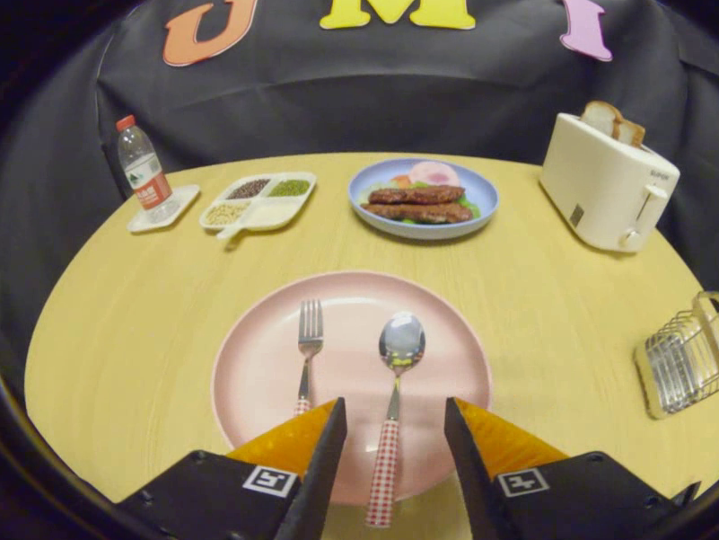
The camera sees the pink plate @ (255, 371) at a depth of 20.4cm.
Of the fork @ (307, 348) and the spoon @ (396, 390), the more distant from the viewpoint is the fork.
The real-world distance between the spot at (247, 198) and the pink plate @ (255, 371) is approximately 30.8cm.
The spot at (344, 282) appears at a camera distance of 25.6cm.
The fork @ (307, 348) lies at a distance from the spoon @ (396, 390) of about 7.9cm.
